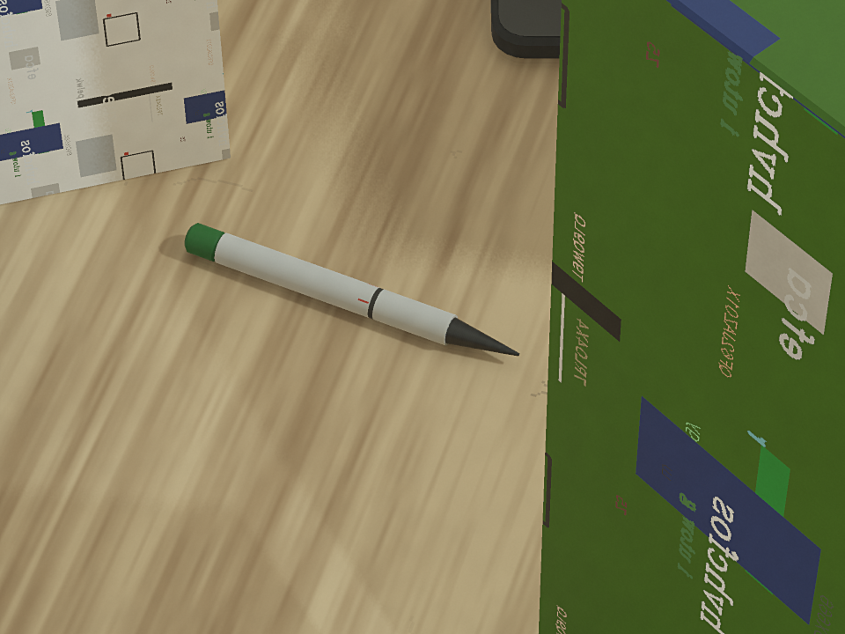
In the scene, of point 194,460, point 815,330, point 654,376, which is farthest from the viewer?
point 194,460

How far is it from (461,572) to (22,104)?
0.551ft

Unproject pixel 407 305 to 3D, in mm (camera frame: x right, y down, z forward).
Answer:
(-4, -3, 784)

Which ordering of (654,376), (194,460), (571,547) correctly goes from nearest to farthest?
(654,376) → (571,547) → (194,460)

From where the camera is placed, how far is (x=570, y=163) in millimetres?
514

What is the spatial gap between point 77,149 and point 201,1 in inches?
2.27

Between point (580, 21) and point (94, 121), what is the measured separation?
0.334m

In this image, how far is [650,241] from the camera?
0.507 metres

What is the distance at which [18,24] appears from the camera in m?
0.768

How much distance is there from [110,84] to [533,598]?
0.574 ft

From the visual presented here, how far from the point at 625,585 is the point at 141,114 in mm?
267

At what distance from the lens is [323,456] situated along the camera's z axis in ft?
2.507

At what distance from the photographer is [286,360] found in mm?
783

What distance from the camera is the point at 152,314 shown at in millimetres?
793

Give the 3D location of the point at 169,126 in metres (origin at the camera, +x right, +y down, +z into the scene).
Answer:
(-0.066, -0.050, 0.810)

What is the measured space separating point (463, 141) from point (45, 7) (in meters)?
0.126

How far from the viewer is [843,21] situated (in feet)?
1.508

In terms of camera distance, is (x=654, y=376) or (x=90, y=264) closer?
(x=654, y=376)

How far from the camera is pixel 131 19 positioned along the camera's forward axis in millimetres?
777

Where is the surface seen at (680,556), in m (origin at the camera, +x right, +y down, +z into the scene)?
(0.047, 0.043, 0.560)

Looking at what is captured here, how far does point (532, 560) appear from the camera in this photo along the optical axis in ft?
2.441

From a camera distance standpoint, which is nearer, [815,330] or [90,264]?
[815,330]
